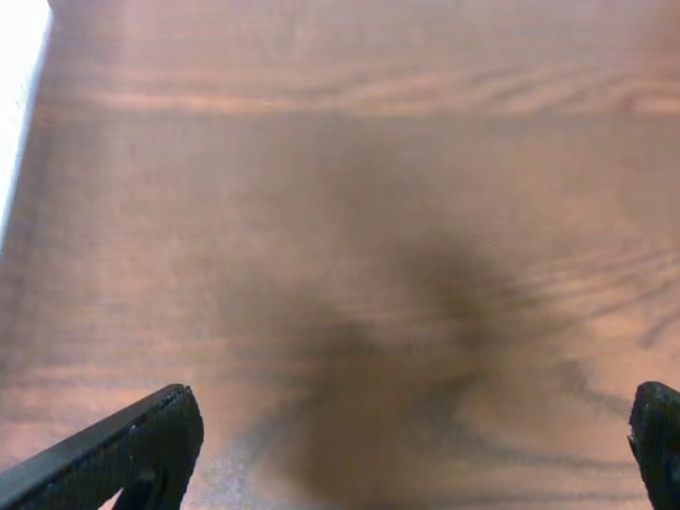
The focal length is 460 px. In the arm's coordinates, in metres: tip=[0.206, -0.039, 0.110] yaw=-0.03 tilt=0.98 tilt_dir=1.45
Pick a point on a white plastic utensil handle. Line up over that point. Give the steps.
White plastic utensil handle: pixel (3, 26)
Spot straight below the gripper: (365, 477)
Offset right in the image ≈ -0.221 m
Offset up in the image ≈ 0.220 m
Image right, in the arm's axes = (cos(yaw), sin(yaw)) = (cos(-0.03), sin(-0.03)) = (1.000, -0.030)
Image up, in the arm's axes = (-sin(yaw), cos(yaw)) = (0.030, 1.000)
Move = offset right × image right + offset up × image up = -0.221 × (1.000, -0.030) + 0.220 × (0.030, 1.000) = (-0.214, 0.227) m
Goal = tip + move = (0.206, -0.039) + (-0.214, 0.227) = (-0.008, 0.188) m
Length of the move = √((-0.214)² + 0.227²) = 0.312 m
Lined up to begin with (within 0.02 m)? 0.312 ≥ 0.02, so no
